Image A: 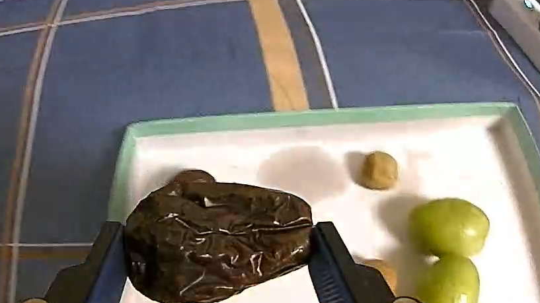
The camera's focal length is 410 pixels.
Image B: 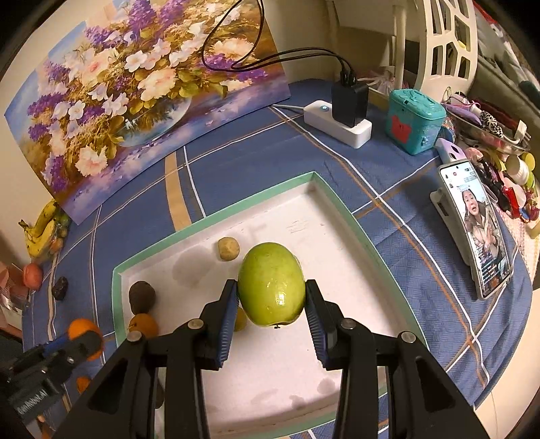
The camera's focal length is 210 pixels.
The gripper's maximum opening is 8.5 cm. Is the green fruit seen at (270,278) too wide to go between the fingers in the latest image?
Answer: no
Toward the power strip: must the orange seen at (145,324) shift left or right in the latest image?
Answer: right
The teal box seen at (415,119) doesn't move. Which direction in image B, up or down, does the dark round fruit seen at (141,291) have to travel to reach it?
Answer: up
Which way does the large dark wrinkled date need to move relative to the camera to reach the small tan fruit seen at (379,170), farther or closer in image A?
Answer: farther
